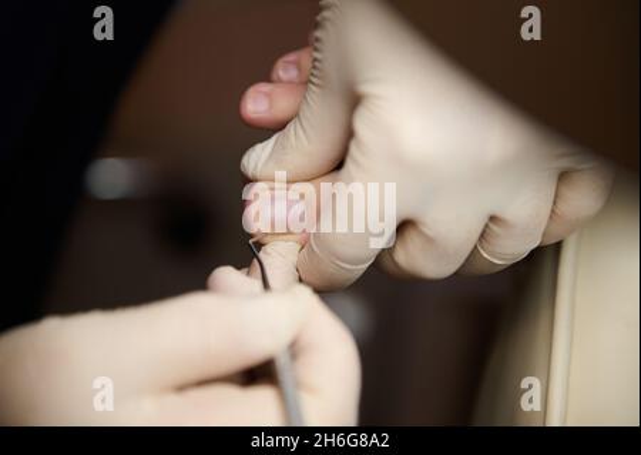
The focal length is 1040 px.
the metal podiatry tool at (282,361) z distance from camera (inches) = 19
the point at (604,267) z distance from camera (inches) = 25
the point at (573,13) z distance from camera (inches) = 22
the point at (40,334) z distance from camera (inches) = 20
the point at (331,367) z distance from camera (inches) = 20
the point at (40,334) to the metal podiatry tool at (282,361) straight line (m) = 0.12
